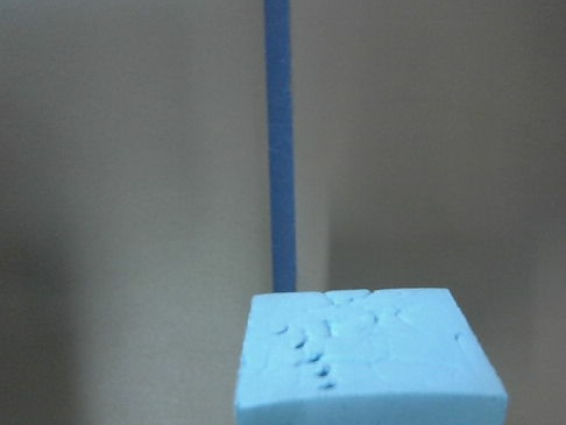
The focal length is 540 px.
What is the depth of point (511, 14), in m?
0.205
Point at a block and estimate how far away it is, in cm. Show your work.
Position in the image: (369, 402)
Endpoints: (235, 409), (504, 409)
Size in pixels = 504 - 235 = 269 px
Actual size ≈ 5.9 cm
Depth = focal length × actual size / size in pixels = 540 × 5.9 / 269 = 11.8 cm
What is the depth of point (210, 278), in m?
0.224
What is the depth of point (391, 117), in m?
0.212
